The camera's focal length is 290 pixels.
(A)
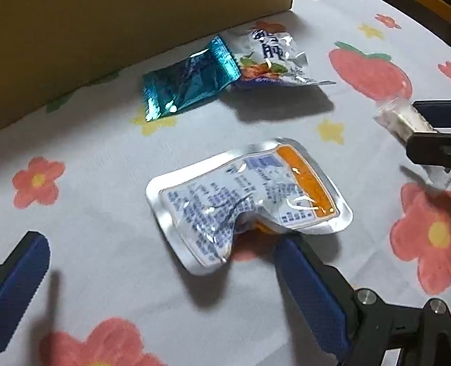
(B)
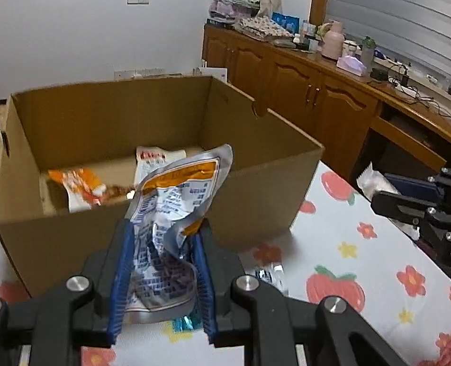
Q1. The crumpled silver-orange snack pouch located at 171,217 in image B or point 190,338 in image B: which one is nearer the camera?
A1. The crumpled silver-orange snack pouch located at 171,217 in image B

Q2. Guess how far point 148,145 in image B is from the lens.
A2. 17 inches

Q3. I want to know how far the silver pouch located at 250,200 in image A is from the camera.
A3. 5 inches

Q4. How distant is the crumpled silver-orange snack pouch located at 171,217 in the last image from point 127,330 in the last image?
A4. 7 inches

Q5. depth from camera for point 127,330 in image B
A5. 9 inches

